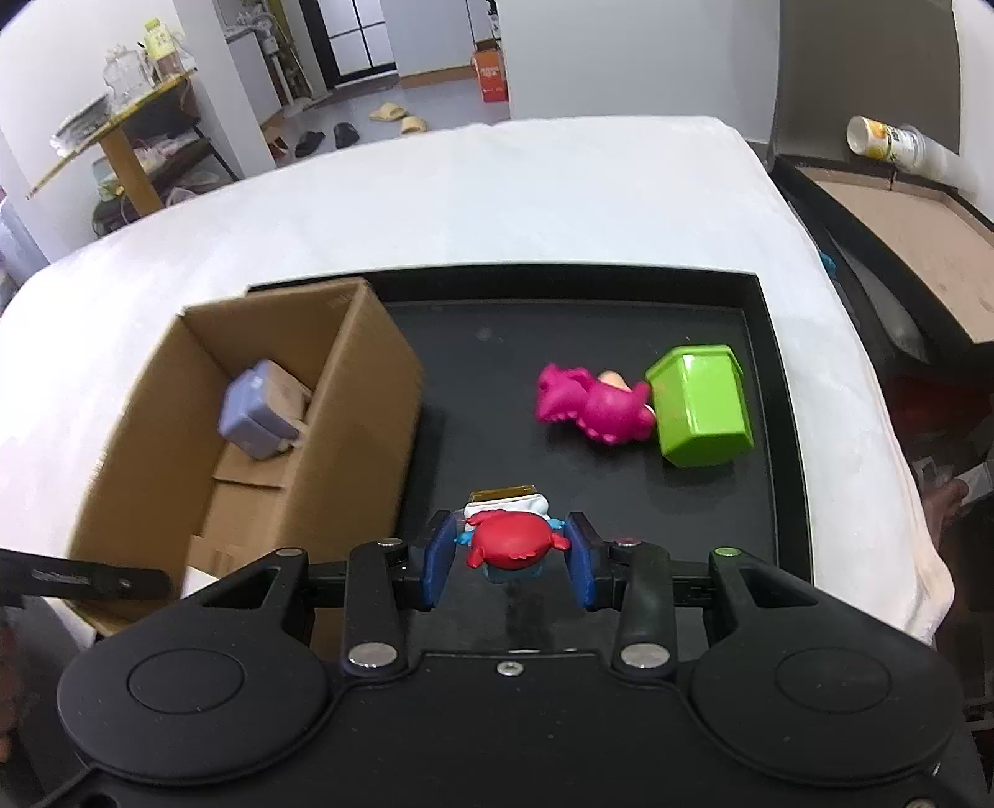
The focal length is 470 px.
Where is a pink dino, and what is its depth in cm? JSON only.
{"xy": [612, 413], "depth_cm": 22.4}
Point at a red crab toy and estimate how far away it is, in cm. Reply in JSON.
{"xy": [509, 539], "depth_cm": 12.2}
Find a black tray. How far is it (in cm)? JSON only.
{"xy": [484, 329], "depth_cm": 30.2}
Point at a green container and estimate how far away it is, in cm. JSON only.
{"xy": [699, 399], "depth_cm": 20.3}
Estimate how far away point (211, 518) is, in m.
0.247
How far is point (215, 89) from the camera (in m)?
1.115
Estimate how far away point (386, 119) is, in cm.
171.8
